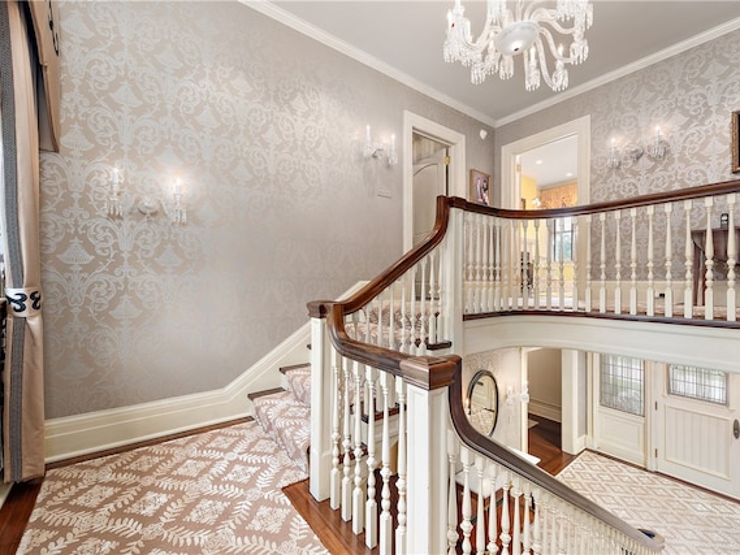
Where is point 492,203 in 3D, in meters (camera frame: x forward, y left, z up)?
(4.98, -1.84, 1.12)

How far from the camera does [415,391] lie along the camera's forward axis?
3.45 feet

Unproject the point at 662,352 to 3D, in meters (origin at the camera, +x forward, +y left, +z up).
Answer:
(2.35, -2.07, -0.53)

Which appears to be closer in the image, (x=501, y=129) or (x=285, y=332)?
(x=285, y=332)

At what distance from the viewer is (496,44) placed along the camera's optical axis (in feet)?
6.57

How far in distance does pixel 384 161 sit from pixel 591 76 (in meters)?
2.70

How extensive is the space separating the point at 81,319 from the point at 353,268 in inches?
84.9

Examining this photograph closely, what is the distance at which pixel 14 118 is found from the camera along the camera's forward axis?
1599mm

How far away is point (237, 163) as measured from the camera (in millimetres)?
2670

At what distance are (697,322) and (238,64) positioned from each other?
3.87m

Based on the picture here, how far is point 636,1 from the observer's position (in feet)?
9.53

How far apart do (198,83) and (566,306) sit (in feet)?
11.5

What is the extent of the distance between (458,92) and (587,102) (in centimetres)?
156

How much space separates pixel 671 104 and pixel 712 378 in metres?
3.07

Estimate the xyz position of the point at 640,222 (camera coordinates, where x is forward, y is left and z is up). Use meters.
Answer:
(3.52, -2.87, 0.58)

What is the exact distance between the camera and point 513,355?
4576 millimetres

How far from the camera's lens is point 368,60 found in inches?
139

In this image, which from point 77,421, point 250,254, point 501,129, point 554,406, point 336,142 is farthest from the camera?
point 554,406

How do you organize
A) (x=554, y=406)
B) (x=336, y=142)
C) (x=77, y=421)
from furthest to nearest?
(x=554, y=406), (x=336, y=142), (x=77, y=421)

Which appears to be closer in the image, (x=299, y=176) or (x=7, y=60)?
(x=7, y=60)

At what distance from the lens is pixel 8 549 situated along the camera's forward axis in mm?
1322

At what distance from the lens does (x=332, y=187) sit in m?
3.24

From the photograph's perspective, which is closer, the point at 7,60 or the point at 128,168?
the point at 7,60
